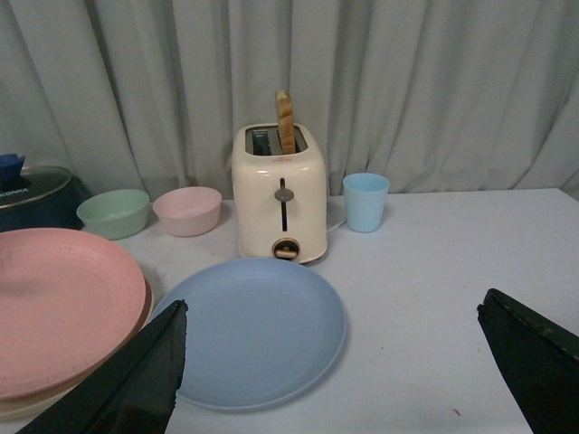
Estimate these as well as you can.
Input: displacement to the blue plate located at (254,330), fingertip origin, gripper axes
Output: left by 5.1 centimetres; down by 26.0 centimetres; forward by 23.2 centimetres
